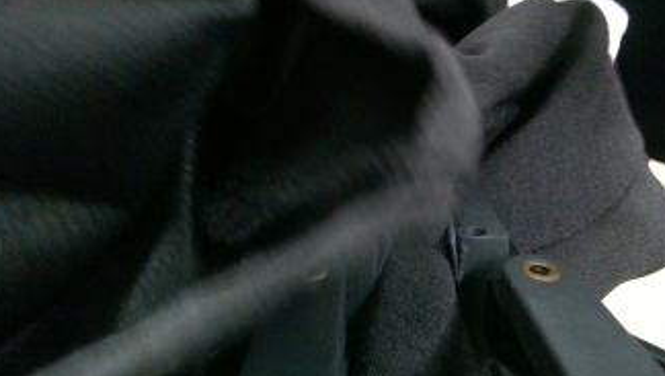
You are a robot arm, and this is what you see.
Operator: Depth to the black cloth located at (x=177, y=132), please. Answer in a sentence.
Robot: The black cloth located at (x=177, y=132) has a depth from the camera of 8.9 cm.
Operator: What's the camera depth reading for point (x=83, y=58)? Tell me briefly.
Robot: The camera's distance to point (x=83, y=58) comes out to 7.3 cm.
Operator: Give the depth of point (x=579, y=111) relative to the camera. Answer in a sentence.
Robot: Seen from the camera, point (x=579, y=111) lies at a depth of 15.4 cm.
Operator: is point (x=17, y=344) more distant from the lens than point (x=561, y=200)
Robot: no
Operator: Estimate the distance between the camera and point (x=415, y=200). Answer in a sentence.
Robot: From the viewpoint of this photo, point (x=415, y=200) is 10.2 cm away.
